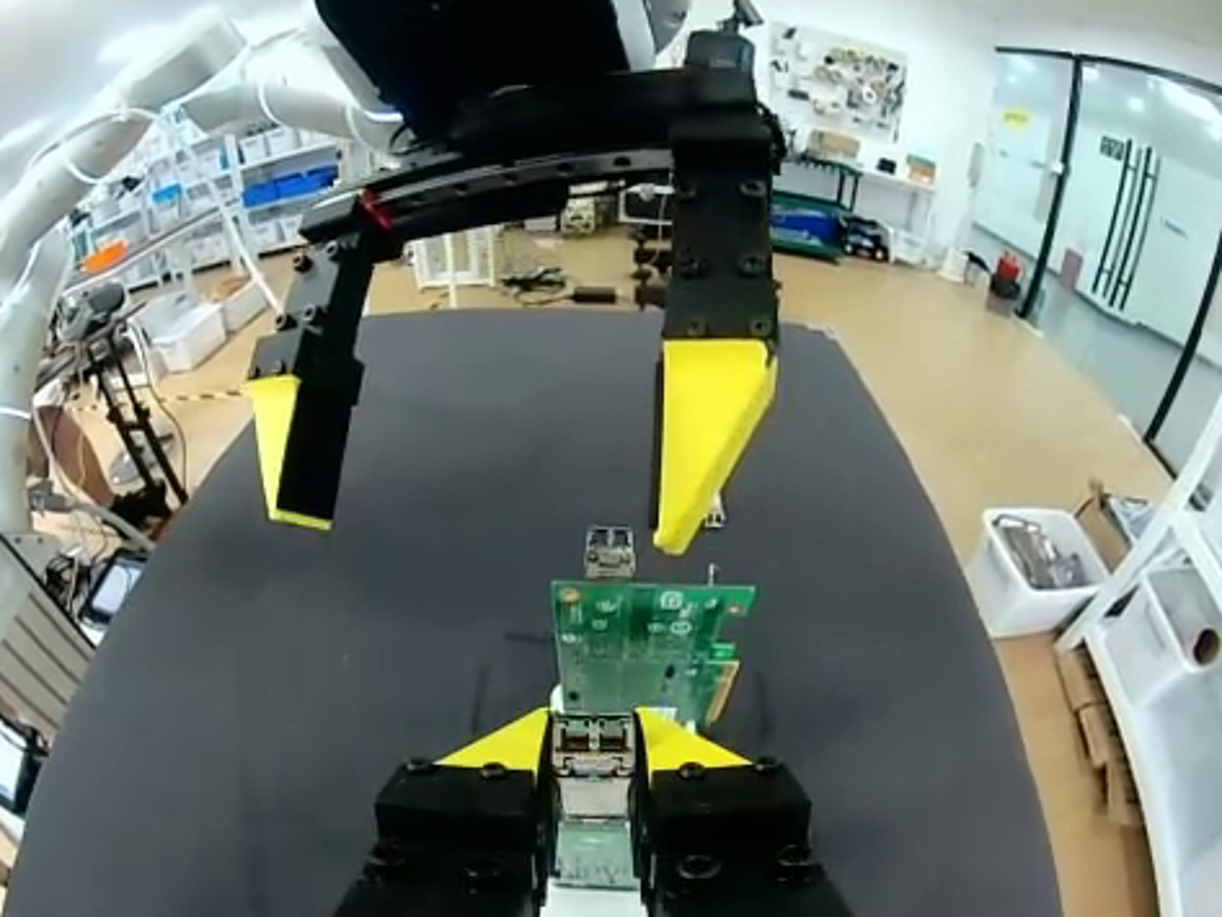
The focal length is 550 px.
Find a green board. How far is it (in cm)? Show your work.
Position in the image: (639, 644)
Opposite edges: (560, 651), (735, 656)
Apparent size = √((735 - 560)² + (656 - 651)²) = 175 px
Actual size ≈ 6.5 cm
Distance from the camera = focal length · actual size / apparent size = 550 · 6.5 / 175 = 20.4 cm
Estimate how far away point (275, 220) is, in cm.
342.2
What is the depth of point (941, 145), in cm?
291.3
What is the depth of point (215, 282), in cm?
293.5
